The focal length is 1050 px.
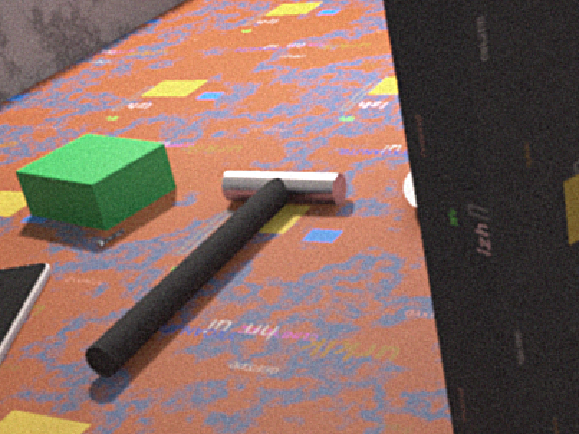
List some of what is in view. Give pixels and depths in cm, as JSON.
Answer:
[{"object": "hammer", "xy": [211, 256], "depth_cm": 80.0}, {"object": "box", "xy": [96, 180], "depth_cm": 92.1}]

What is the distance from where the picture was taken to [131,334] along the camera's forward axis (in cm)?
71.8

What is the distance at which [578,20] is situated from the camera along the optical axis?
441 mm

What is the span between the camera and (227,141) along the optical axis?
1.08m

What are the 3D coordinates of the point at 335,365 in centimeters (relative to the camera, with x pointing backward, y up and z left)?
(-66.7, -9.5, -3.0)

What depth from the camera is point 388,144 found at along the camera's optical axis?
3.229ft

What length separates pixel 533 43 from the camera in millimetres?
429

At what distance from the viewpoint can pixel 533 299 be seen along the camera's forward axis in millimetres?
471

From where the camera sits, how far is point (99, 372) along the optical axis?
28.02 inches

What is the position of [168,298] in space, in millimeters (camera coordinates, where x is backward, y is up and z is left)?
(-754, -58, 87)

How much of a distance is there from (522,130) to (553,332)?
0.10 meters

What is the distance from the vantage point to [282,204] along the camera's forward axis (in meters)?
0.89
